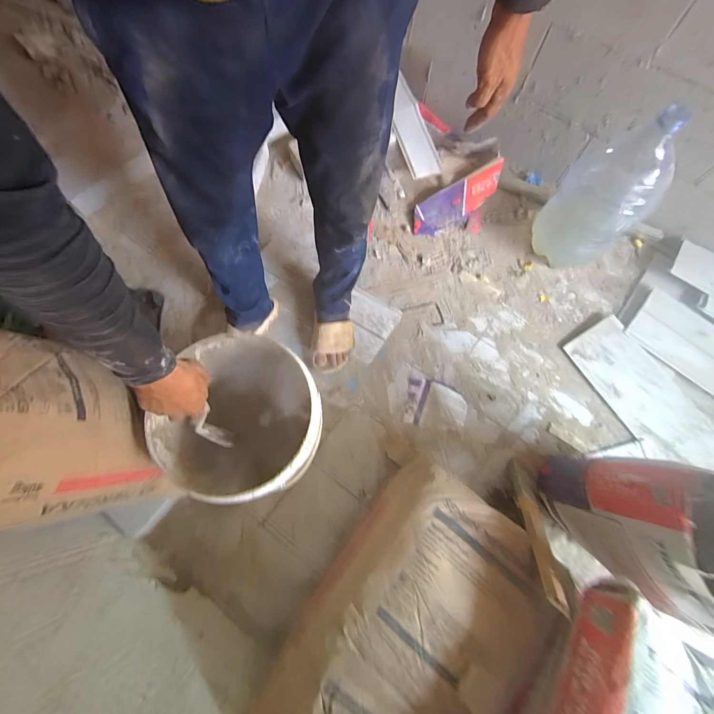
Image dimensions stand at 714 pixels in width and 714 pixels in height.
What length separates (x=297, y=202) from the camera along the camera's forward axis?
124.6 centimetres

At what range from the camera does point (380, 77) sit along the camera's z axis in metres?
0.466

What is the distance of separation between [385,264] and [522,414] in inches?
25.63

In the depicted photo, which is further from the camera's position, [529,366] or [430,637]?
[529,366]

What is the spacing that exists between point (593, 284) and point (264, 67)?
120.3 cm

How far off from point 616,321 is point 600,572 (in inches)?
29.54

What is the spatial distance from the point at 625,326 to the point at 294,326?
3.499 feet

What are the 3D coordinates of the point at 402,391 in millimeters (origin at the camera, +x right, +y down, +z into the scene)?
(139, 106, 1040)

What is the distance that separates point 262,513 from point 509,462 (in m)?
0.703

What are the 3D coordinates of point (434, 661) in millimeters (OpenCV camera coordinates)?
(134, 529, 596)

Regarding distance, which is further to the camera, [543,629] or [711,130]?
[711,130]

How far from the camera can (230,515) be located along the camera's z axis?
3.044 feet

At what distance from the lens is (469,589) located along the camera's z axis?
0.655 meters

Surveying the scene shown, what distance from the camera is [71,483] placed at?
1.705 feet

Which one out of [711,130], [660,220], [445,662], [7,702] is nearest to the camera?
[7,702]

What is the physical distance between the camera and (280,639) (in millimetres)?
797

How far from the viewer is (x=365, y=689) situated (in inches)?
22.60

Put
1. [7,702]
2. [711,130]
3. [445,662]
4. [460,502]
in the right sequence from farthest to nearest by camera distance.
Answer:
[711,130] > [460,502] > [445,662] > [7,702]

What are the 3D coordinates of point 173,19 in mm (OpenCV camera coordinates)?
(-201, -369, 375)

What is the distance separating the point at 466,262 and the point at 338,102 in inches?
32.19

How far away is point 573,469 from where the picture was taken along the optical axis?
90.1 cm

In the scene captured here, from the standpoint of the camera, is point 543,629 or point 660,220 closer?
point 543,629

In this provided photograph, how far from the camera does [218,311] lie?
3.640ft
